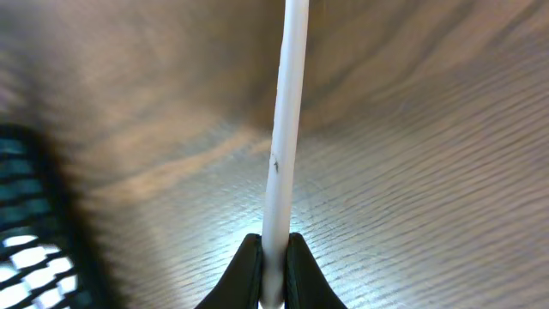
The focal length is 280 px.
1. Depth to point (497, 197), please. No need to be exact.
Around 16 cm.
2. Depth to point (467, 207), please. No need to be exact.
Around 16 cm.
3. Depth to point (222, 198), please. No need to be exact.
Around 17 cm.
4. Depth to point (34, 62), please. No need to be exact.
Around 17 cm.
